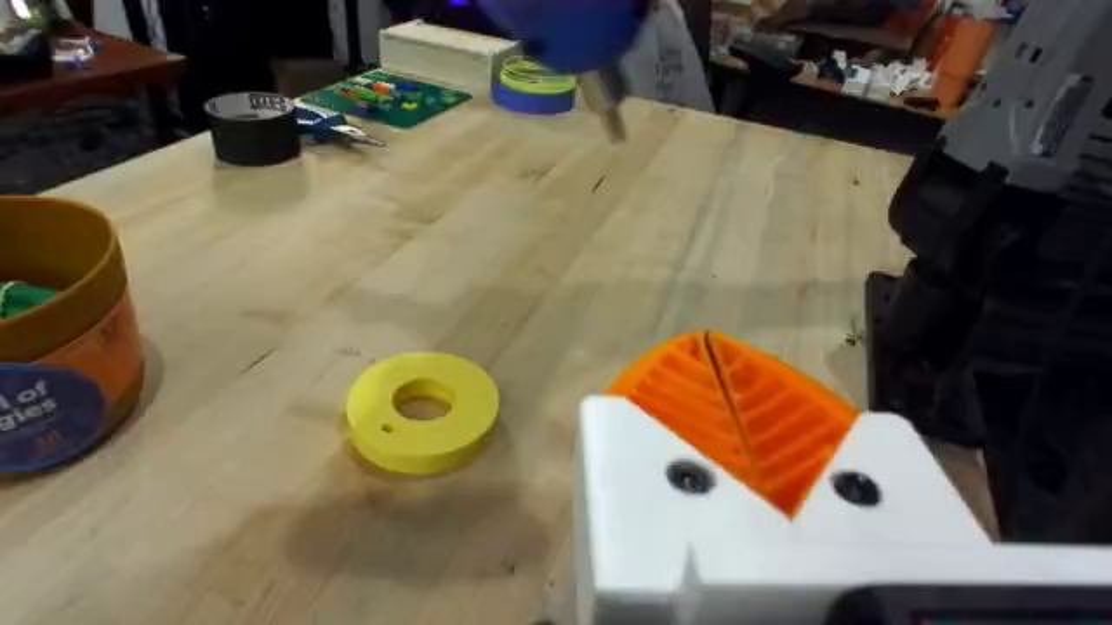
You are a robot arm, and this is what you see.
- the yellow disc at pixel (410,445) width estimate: 8 centimeters
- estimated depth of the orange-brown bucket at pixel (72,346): 30 centimeters
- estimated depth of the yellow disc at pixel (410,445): 35 centimeters
